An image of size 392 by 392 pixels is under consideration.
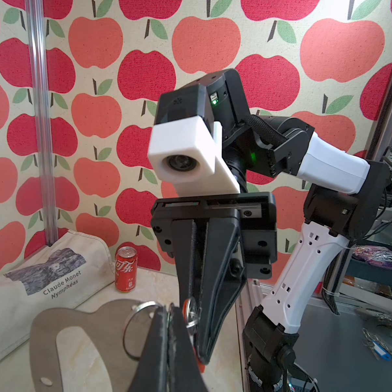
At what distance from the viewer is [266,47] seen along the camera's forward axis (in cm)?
61.1

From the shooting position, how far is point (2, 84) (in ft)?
1.871

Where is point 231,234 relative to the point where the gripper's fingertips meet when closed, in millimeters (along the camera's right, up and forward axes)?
(37, 25, 62)

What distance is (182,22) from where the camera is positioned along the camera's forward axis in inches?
23.93

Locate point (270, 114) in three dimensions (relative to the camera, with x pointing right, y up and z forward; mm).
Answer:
(206, 218, 657)

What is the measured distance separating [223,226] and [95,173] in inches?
28.40

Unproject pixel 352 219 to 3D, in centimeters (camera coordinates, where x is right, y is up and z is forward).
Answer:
(26.2, -3.8, 41.5)

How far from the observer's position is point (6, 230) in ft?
2.105

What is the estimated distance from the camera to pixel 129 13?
2.012 feet

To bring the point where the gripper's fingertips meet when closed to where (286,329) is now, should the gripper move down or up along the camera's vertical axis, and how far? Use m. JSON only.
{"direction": "down", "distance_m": 0.182}

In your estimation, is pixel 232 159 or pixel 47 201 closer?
pixel 232 159

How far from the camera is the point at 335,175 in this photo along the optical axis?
1.217ft

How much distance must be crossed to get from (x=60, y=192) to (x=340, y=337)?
0.992 m

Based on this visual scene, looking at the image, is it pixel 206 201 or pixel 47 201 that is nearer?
pixel 206 201

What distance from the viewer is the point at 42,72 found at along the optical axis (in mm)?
668

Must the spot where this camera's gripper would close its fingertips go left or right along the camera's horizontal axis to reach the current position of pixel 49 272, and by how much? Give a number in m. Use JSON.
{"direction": "left", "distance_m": 0.382}

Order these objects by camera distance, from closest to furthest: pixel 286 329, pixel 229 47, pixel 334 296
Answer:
pixel 286 329 → pixel 229 47 → pixel 334 296

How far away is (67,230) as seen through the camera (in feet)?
2.754

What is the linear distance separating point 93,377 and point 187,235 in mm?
459

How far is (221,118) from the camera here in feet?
0.688

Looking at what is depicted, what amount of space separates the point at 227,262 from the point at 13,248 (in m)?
0.843

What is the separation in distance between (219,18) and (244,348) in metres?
0.791

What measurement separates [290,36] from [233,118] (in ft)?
1.758

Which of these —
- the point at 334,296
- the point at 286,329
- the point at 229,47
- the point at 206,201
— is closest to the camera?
the point at 206,201

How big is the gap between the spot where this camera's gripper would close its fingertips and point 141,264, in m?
0.793

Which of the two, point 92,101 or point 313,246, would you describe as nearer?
point 313,246

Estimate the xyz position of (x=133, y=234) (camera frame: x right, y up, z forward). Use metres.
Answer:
(-0.240, -0.134, 0.804)
